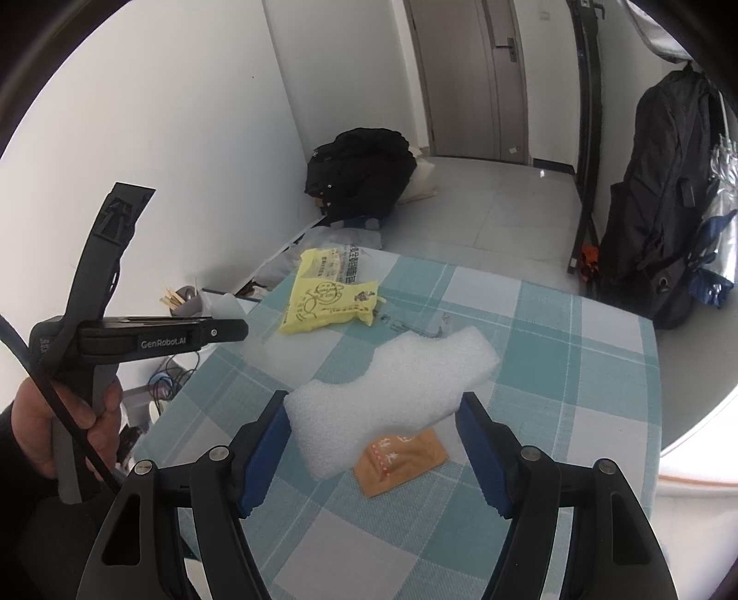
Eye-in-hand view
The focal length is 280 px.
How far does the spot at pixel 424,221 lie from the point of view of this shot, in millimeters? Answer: 1282 millimeters
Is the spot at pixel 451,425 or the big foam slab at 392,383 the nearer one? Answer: The big foam slab at 392,383
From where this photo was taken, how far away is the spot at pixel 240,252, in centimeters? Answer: 98.1 centimeters
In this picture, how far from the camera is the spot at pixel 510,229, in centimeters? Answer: 113.8 centimeters
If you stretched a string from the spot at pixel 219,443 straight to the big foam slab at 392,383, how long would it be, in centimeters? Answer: 19.6 centimeters
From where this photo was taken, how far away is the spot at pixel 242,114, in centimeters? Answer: 76.6 centimeters
